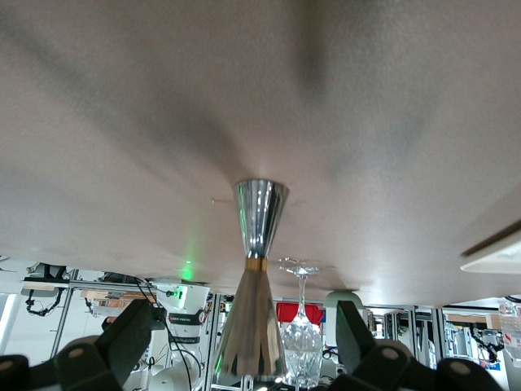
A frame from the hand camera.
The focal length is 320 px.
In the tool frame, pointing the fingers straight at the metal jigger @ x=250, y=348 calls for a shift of 0.1 in to the right and 0.8 in down.
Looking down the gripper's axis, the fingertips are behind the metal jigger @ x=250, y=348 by 0.3 in.
